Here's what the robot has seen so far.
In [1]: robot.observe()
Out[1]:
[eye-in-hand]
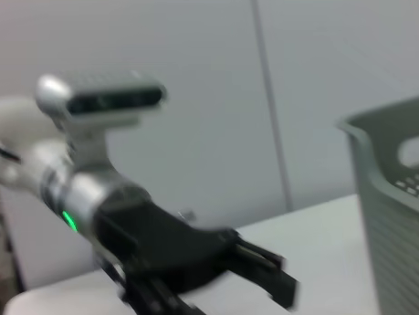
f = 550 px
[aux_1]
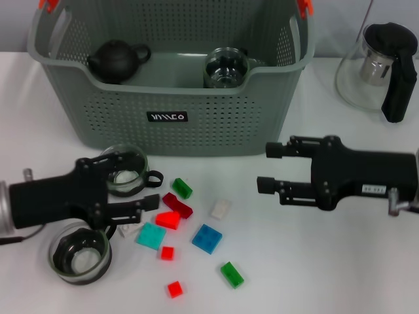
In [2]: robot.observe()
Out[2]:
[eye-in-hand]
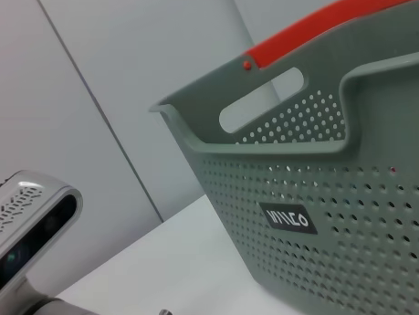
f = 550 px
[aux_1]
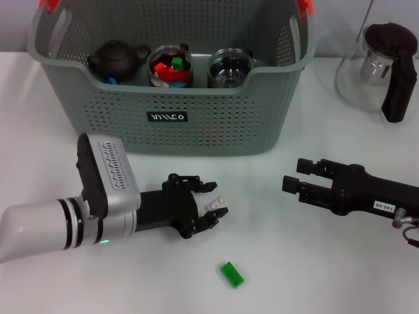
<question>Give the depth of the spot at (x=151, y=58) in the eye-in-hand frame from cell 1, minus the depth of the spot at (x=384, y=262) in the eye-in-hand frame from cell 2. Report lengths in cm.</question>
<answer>46.0 centimeters.</answer>
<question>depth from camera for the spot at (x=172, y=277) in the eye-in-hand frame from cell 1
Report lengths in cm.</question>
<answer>40.6 centimeters.</answer>
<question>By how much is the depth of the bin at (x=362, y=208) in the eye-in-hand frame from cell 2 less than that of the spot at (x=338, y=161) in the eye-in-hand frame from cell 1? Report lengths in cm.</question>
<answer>56.3 centimeters.</answer>
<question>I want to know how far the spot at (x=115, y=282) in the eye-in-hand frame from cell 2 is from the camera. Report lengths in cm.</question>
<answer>71.6 centimeters.</answer>
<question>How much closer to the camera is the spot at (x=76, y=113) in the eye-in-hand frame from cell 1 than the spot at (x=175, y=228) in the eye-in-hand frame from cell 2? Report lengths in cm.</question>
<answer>35.2 centimeters.</answer>
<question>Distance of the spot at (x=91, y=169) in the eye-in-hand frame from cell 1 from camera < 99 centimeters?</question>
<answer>Yes.</answer>
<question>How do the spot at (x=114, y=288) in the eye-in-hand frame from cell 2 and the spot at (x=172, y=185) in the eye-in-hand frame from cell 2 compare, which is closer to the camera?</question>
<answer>The spot at (x=114, y=288) in the eye-in-hand frame from cell 2.</answer>
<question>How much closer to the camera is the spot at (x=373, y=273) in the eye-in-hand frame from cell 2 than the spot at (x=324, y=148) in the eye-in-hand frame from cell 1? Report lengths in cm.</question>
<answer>52.9 centimeters.</answer>
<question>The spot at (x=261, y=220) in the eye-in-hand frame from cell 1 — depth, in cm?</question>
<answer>86.4 centimeters.</answer>
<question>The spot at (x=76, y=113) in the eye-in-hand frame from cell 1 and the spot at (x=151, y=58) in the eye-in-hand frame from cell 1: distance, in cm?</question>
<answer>34.2 centimeters.</answer>
